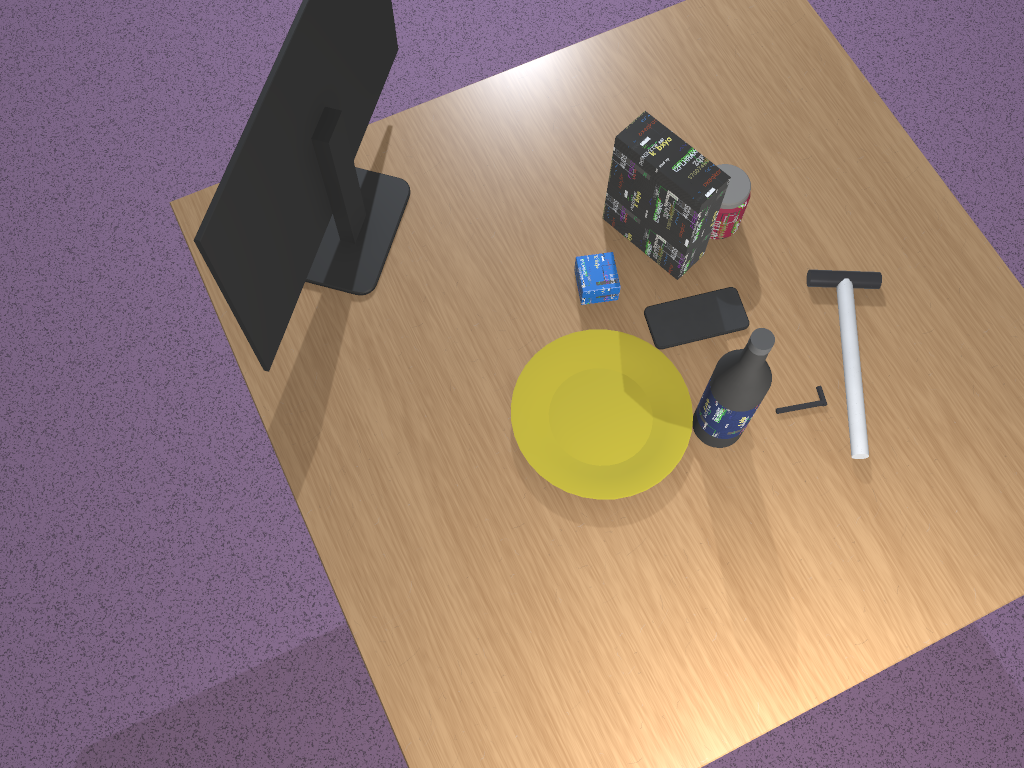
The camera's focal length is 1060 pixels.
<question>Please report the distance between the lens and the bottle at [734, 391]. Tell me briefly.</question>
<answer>4.5 ft, roughly.</answer>
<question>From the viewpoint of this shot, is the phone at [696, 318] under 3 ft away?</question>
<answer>No</answer>
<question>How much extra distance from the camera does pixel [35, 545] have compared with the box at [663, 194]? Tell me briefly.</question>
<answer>2.4 ft farther.</answer>
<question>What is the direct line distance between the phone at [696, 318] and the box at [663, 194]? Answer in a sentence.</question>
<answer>I get 0.7 ft.</answer>
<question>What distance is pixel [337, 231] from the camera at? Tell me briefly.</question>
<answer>5.5 ft from the camera.</answer>
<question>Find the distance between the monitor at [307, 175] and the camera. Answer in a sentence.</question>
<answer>It's about 4.8 ft away.</answer>
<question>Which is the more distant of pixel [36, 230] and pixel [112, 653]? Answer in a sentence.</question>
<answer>Pixel [36, 230] is further.</answer>
